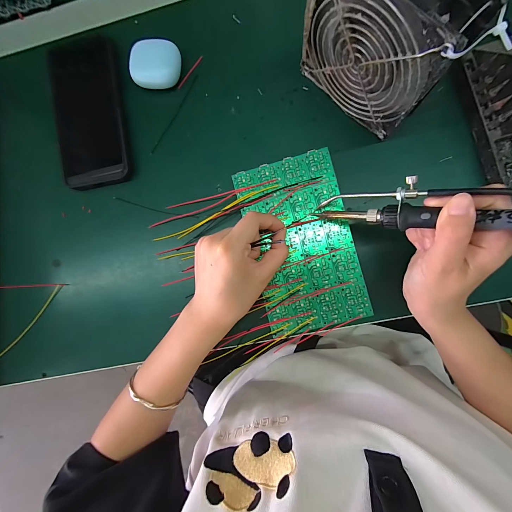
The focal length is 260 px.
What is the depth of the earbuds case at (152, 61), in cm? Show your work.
Edges: (128, 64), (181, 64)
Actual size across the view ≈ 5.9 cm
Size in pixels = 181 − 128 = 53 px
Depth = focal length × actual size / size in pixels = 260 × 5.9 / 53 = 28.9 cm
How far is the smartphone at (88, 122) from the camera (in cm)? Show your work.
Edges: (80, 38), (100, 186)
Actual size across the view ≈ 17.0 cm
Size in pixels = √((100 − 80)² + (186 − 38)²) = 149 px
Depth = focal length × actual size / size in pixels = 260 × 17.0 / 149 = 29.7 cm
